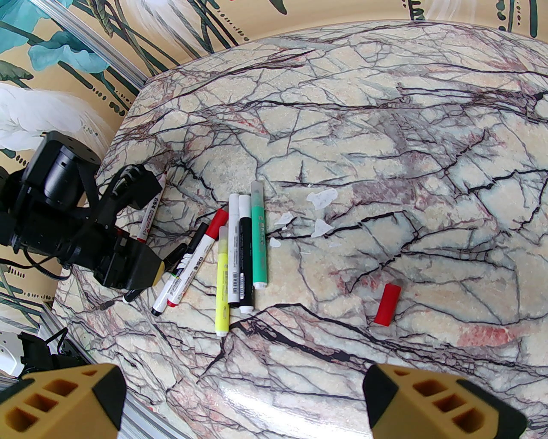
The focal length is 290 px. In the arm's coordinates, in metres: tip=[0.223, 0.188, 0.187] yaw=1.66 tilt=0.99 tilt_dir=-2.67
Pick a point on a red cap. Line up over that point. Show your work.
Red cap: pixel (385, 314)
Spot straight below the gripper: (349, 343)
Gap right in the picture ~ 0.038 m
Gap up in the picture ~ 0.024 m
Picture right, in the arm's axes = (cos(yaw), sin(yaw)) = (cos(1.66), sin(1.66)) = (-0.089, 0.996)
Picture up, in the arm's axes = (-sin(yaw), cos(yaw)) = (-0.996, -0.089)
Move = gap right * picture right + gap up * picture up = 0.038 * (-0.089, 0.996) + 0.024 * (-0.996, -0.089) = (-0.027, 0.036) m
Goal = tip + move = (0.223, 0.188) + (-0.027, 0.036) = (0.196, 0.224) m
Length of the move = sqrt((-0.027)**2 + 0.036**2) = 0.045 m
Lined up to begin with (within 0.02 m)? 0.045 >= 0.02, so no
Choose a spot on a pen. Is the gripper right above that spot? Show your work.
Pen: pixel (221, 302)
Spot straight below the gripper: (349, 343)
Gap right in the picture ~ -0.138 m
Gap up in the picture ~ 0.053 m
Picture right, in the arm's axes = (cos(yaw), sin(yaw)) = (cos(1.66), sin(1.66)) = (-0.089, 0.996)
Picture up, in the arm's axes = (-sin(yaw), cos(yaw)) = (-0.996, -0.089)
Move = gap right * picture right + gap up * picture up = -0.138 * (-0.089, 0.996) + 0.053 * (-0.996, -0.089) = (-0.041, -0.142) m
Goal = tip + move = (0.223, 0.188) + (-0.041, -0.142) = (0.182, 0.046) m
Length of the move = sqrt((-0.041)**2 + (-0.142)**2) = 0.148 m
Lined up (within 0.02 m)? 0.148 >= 0.02, so no
